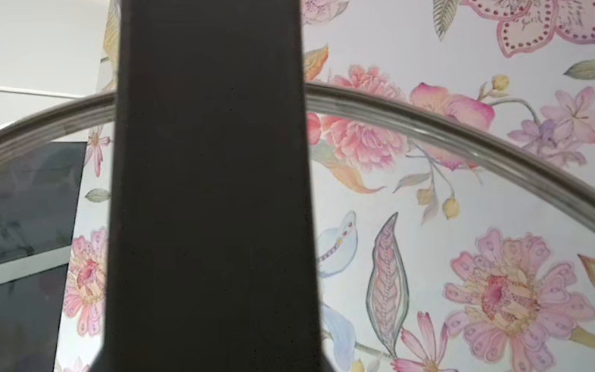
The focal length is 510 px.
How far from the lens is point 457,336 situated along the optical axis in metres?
0.705

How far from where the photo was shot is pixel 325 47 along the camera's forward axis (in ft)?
2.342

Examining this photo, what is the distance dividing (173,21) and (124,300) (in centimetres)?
4.1

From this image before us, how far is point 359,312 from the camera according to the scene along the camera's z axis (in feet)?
2.424

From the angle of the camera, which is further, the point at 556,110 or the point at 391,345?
the point at 391,345

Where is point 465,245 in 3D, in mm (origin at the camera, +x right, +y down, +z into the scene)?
(196, 58, 689)

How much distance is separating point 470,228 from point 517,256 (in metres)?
0.054

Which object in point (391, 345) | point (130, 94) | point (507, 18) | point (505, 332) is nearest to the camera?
point (130, 94)

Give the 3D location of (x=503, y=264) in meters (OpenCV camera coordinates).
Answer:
(0.234, 0.076, 0.679)

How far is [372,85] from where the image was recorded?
701 millimetres

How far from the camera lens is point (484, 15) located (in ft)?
2.132

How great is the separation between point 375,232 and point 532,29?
30.2cm

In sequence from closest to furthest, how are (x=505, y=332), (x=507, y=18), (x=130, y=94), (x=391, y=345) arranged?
(x=130, y=94)
(x=507, y=18)
(x=505, y=332)
(x=391, y=345)

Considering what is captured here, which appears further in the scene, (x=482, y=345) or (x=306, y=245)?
(x=482, y=345)

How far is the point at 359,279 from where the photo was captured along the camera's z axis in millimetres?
736

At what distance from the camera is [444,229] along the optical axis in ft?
2.279

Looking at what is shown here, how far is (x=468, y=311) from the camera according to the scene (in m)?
0.698

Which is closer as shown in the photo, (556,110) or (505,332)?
(556,110)

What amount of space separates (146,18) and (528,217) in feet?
2.147

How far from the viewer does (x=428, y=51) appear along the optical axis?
0.674 meters

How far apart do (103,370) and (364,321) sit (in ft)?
2.257

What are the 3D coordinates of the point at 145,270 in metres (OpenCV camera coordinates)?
(-0.022, 0.011, 0.074)

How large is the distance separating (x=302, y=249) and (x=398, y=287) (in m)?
0.662
